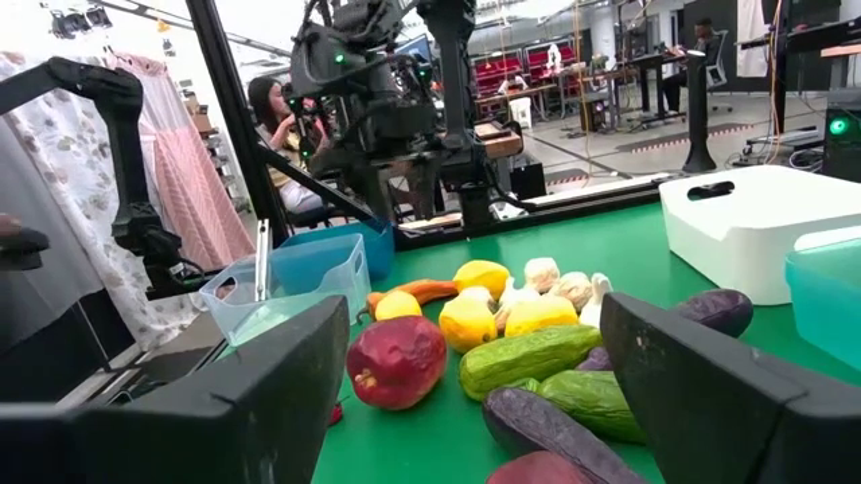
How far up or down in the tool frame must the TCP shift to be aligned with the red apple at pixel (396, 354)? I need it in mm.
Down 160 mm.
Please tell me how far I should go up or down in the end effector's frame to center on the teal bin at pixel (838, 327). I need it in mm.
Down 112 mm.
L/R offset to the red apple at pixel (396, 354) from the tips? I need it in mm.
Left 42 mm.
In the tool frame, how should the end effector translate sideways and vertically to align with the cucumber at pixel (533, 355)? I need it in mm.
Right 68 mm, then down 155 mm.
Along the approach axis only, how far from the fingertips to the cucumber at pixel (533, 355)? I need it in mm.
Approx. 205 mm.
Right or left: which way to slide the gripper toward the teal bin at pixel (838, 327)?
Right.
